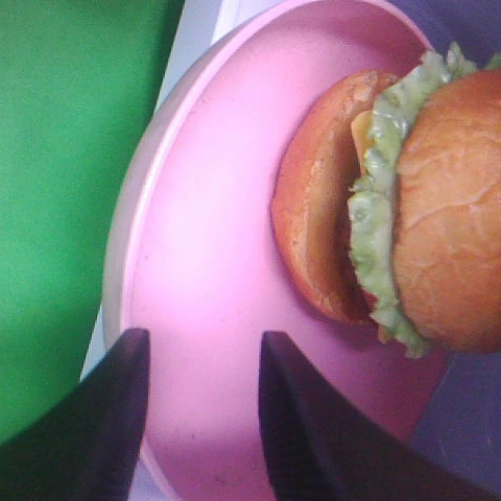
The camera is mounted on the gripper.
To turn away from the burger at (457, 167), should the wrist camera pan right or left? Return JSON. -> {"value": "left"}
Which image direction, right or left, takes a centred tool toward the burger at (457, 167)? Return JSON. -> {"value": "right"}
